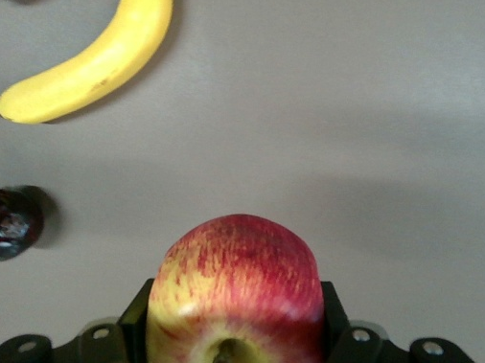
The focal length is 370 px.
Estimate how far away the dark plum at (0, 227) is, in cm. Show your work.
Actual size ≈ 6.0 cm
Edge pixels: (0, 189), (0, 260)
Apparent size = 260 - 189 = 71 px
Depth = focal length · actual size / apparent size = 370 · 6.0 / 71 = 31.3 cm
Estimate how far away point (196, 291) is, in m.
0.118
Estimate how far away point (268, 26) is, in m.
0.312
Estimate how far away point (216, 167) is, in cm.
33.7
